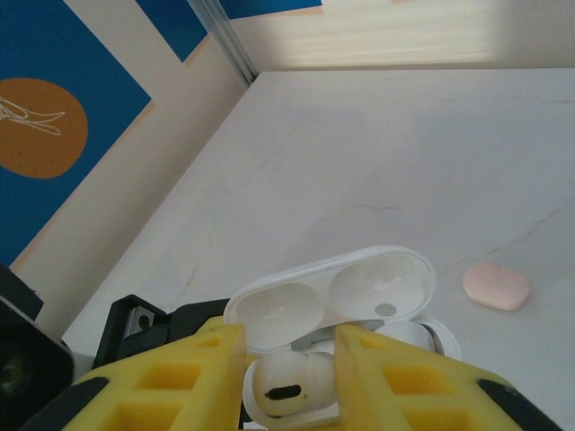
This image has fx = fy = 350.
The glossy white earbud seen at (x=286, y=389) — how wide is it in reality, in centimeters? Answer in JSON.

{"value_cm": 2.2}

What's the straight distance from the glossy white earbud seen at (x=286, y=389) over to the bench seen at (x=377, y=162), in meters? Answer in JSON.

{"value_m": 0.485}

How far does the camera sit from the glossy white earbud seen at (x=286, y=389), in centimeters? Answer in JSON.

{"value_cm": 9.3}

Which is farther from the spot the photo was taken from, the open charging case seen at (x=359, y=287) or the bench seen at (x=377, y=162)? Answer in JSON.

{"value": "bench"}

